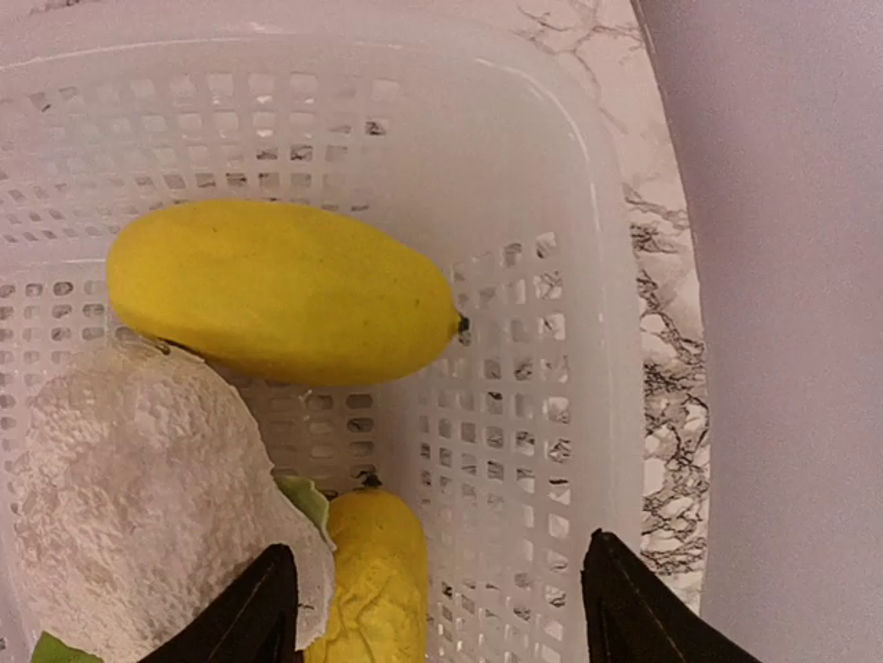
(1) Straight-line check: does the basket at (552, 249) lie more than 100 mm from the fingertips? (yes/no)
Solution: no
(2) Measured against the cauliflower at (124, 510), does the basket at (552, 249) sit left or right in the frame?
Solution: right
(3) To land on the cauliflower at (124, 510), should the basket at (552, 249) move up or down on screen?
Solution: down
